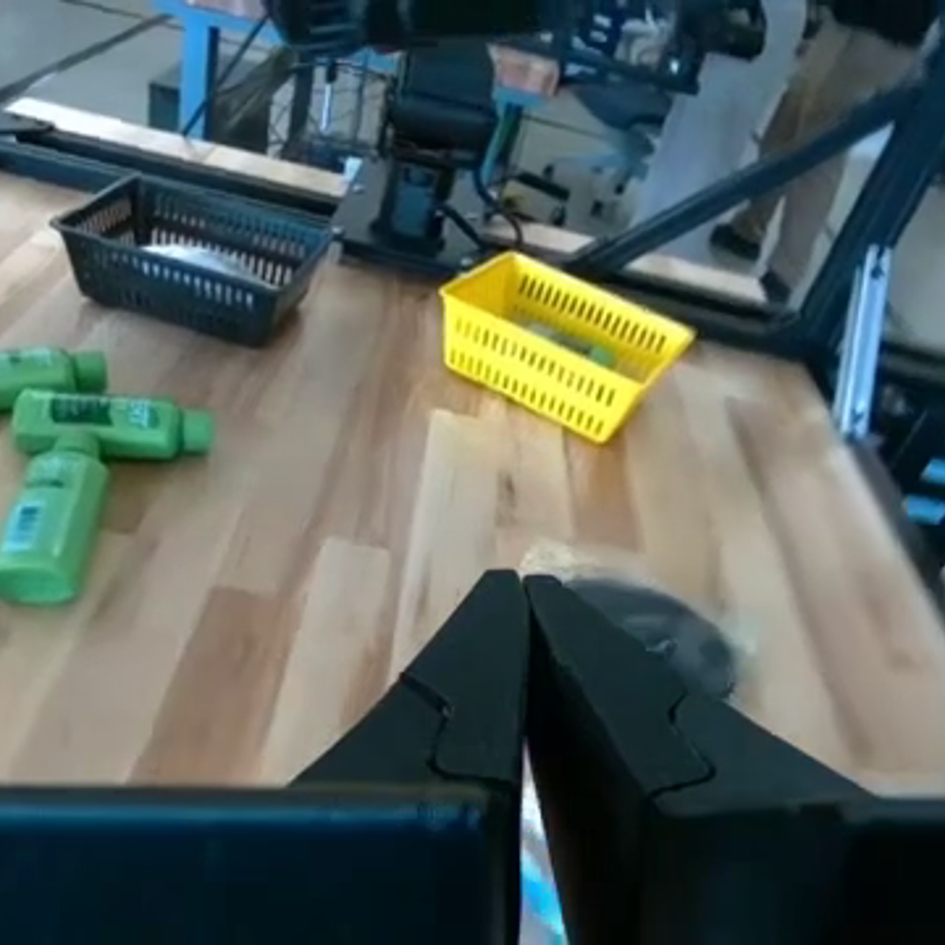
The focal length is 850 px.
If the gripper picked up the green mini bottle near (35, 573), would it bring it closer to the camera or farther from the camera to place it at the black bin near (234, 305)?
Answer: farther
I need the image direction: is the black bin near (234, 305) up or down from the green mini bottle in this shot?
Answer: up
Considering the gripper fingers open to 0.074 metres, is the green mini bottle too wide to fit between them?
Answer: no
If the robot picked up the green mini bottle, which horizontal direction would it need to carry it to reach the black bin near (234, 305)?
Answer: right
